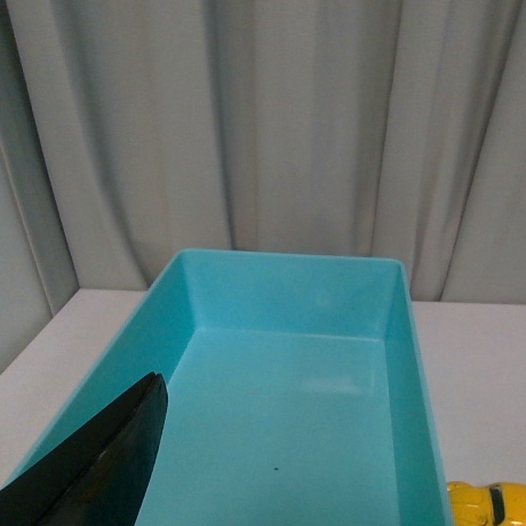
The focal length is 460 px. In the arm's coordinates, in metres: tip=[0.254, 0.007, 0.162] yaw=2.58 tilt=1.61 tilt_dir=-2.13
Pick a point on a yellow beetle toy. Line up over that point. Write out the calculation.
Yellow beetle toy: at (513, 518)
Spot straight below the gripper: below the picture
Error right in the picture ≈ 0.136 m
Error up in the picture ≈ 0.110 m
Picture right, in the arm's axes = (cos(yaw), sin(yaw)) = (cos(2.58), sin(2.58)) = (-0.846, 0.533)
Picture up, in the arm's axes = (-sin(yaw), cos(yaw)) = (-0.533, -0.846)
Move = error right · picture right + error up · picture up = 0.136 · (-0.846, 0.533) + 0.110 · (-0.533, -0.846) = (-0.174, -0.021) m
Goal = tip + move = (0.254, 0.007) + (-0.174, -0.021) = (0.080, -0.014) m
Length of the move = √((-0.174)² + (-0.021)²) = 0.175 m
Lined up before moving (within 0.02 m)? 0.175 ≥ 0.02, so no
